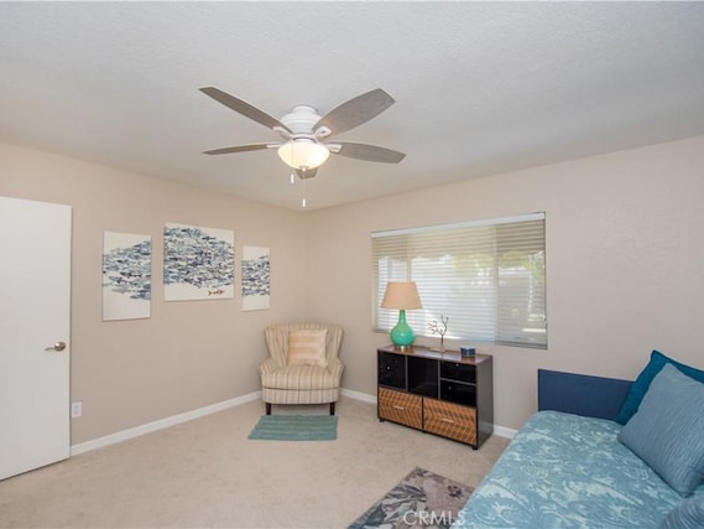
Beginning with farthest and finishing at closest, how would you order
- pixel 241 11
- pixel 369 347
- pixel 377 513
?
pixel 369 347
pixel 377 513
pixel 241 11

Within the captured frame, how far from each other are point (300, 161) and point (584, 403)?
245 centimetres

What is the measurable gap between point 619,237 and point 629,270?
10.4 inches

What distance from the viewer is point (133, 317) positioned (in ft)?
10.8

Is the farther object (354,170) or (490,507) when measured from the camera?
(354,170)

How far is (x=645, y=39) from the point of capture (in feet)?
4.73

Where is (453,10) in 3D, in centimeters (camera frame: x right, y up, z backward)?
(38, 94, -131)

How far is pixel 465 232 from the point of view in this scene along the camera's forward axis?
3567 millimetres

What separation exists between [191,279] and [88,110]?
1928 mm

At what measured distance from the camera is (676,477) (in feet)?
4.84

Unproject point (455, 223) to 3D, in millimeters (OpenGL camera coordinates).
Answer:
(1062, 416, -3582)

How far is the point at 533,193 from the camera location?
311 centimetres

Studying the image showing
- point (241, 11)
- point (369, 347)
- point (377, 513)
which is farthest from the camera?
point (369, 347)

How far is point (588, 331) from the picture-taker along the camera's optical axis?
2819 mm

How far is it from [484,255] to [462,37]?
2.32 m

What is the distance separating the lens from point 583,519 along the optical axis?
4.26ft

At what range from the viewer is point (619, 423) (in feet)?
7.09

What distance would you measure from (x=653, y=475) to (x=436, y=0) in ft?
7.24

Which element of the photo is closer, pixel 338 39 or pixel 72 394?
pixel 338 39

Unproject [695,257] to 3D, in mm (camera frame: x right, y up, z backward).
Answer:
(2395, 52, -2414)

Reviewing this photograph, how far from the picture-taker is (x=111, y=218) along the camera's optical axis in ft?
10.5

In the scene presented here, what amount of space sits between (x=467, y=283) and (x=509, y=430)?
1.40 m
